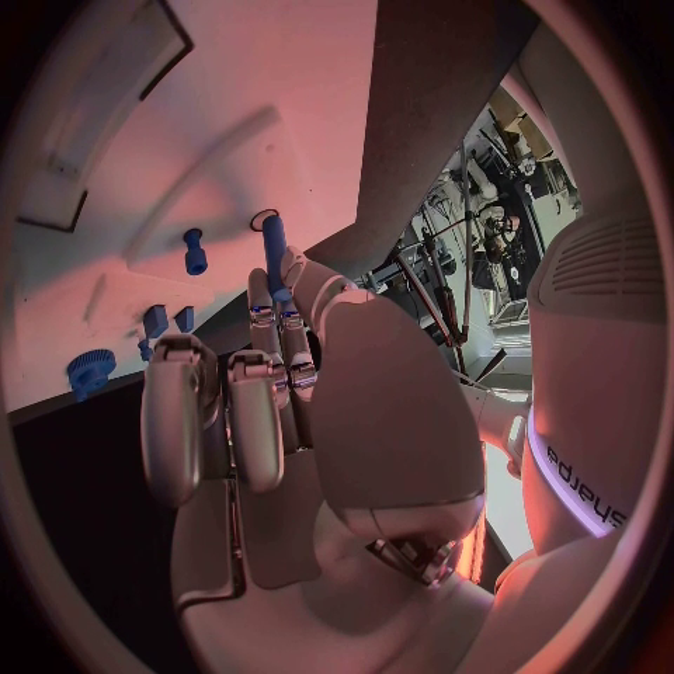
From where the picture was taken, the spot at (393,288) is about 1505 mm away.
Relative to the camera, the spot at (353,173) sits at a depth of 133 mm.
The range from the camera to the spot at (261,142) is 69 mm.
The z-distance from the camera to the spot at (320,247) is 249 mm.
